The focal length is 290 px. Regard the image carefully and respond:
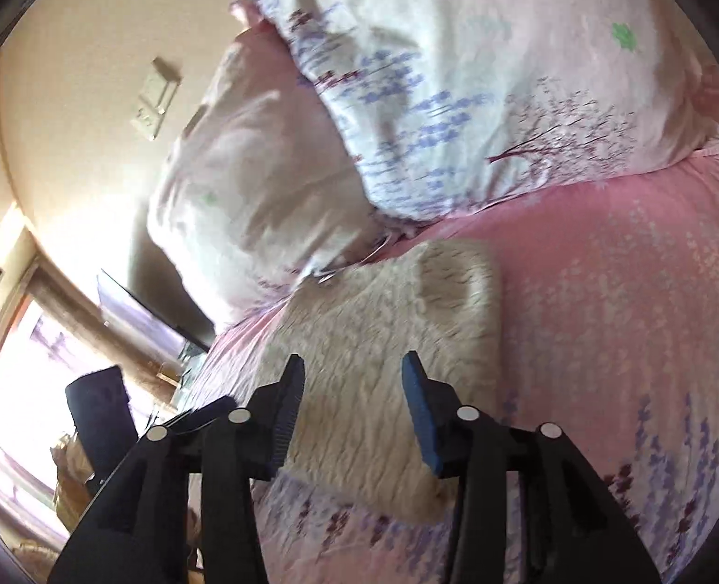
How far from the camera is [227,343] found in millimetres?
609

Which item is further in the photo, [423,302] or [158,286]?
[158,286]

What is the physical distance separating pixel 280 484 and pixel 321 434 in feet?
0.36

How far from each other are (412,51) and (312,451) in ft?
1.04

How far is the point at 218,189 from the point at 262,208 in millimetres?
75

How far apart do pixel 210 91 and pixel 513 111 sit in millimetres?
358

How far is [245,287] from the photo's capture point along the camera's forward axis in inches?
18.00

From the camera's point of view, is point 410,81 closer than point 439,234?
Yes

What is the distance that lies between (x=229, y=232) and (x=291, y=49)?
259mm

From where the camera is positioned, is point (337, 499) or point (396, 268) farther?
point (396, 268)

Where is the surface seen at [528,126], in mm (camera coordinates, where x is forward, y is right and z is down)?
(163, 129, -125)

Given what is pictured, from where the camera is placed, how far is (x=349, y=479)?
145 millimetres

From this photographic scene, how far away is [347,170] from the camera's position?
31.5cm

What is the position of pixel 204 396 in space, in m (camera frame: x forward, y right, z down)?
(0.531, -0.336, 0.229)

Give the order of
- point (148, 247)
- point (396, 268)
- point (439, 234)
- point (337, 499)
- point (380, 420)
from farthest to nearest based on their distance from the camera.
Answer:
point (148, 247), point (439, 234), point (396, 268), point (337, 499), point (380, 420)

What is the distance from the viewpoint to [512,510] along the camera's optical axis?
0.10m

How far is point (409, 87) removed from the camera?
0.19 meters

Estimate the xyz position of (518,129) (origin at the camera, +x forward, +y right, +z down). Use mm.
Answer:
(169, 123, -123)

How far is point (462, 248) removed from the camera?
8.64 inches

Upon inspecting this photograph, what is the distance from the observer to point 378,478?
13.2 centimetres

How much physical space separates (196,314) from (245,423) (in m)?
1.06

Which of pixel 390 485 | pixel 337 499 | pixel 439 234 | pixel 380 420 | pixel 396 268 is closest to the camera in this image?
pixel 390 485

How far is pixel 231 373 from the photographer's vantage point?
0.49m
